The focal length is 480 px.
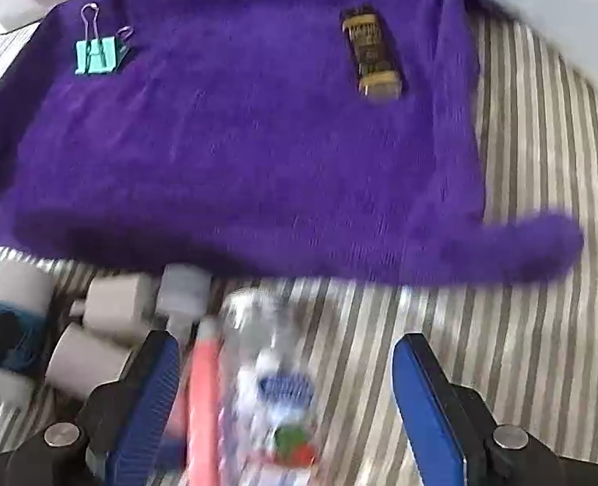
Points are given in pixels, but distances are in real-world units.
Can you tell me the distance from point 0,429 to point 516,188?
29.6 cm

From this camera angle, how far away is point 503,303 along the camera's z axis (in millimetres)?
188

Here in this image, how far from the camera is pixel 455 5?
23.1 cm

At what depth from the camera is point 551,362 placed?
173mm

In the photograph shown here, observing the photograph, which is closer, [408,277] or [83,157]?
[408,277]

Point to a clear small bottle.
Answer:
(273,392)

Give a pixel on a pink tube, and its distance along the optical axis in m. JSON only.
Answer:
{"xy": [203, 424], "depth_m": 0.180}

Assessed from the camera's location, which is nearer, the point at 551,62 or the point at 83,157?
the point at 551,62

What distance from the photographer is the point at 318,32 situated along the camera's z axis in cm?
28.6

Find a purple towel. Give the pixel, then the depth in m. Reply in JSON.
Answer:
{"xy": [230, 128], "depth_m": 0.263}

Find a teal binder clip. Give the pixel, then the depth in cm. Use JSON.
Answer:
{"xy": [98, 54], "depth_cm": 31.5}

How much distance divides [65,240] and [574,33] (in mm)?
288

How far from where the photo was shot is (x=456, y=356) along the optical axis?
0.184 meters

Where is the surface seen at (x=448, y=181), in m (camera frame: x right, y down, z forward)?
(0.060, -0.024, 0.183)

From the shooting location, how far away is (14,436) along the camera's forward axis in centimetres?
20.7

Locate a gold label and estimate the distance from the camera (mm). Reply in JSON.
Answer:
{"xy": [372, 51], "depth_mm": 254}

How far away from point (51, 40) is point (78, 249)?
0.731ft

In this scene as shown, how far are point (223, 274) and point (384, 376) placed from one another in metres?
0.085

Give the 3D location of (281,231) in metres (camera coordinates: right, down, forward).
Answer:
(-0.007, -0.004, 0.186)

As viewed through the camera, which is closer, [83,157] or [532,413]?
[532,413]

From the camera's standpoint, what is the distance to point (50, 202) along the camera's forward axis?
0.894ft

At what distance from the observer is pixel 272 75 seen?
0.907 feet
